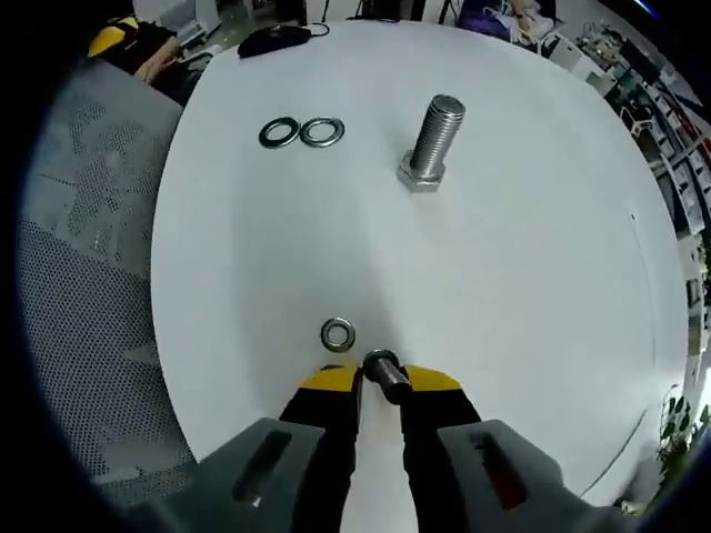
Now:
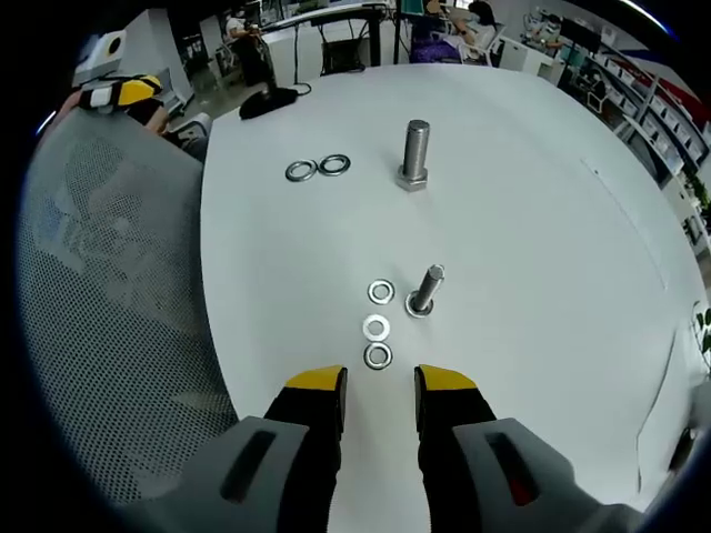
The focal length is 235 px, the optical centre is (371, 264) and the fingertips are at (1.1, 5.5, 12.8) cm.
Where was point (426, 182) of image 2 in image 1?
[438, 185]
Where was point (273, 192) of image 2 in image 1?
[243, 156]
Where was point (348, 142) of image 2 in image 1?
[352, 107]
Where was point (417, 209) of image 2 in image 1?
[418, 216]
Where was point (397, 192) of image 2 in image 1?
[396, 188]
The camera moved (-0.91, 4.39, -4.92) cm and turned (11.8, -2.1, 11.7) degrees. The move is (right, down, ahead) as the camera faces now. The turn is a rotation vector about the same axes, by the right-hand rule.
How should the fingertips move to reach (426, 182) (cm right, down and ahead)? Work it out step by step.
Match in image 1: (438, 185)
Lens distortion: small
Corrected for the turn = (438, 185) rotated by (-11.8, 2.1, -11.7) degrees = (432, 223)
Disparity in y = 223 - 182 = 41 px
Pixels from centre = 223 - 264 = -41 px
Depth = (focal length · move down - pixels from centre · move ahead) / disparity = (235 · 4.39 - (-41) · (-4.92)) / 41 = (1031.65 - 201.72) / 41 = 829.93 / 41 = 20.2 cm
Right of the camera ≈ 5.0 cm
Down from the camera ≈ -7.5 cm
Offset = (right, down, depth) - fingertips = (5.0, -7.5, 20.2) - (1.1, 5.5, 12.8) = (3.9, -13.0, 7.4) cm
If I closed now, would that point be between the fingertips? no
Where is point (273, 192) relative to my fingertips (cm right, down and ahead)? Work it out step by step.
Match in image 1: (243, 156)
Lens distortion: too large to triangulate
Depth ≈ 22.3 cm
Right of the camera ≈ -10.2 cm
Down from the camera ≈ -7.5 cm
Offset = (right, down, depth) - fingertips = (-10.2, -7.5, 22.3) - (1.1, 5.5, 12.8) = (-11.3, -13.0, 9.5) cm
If I closed now, would that point be between the fingertips? no
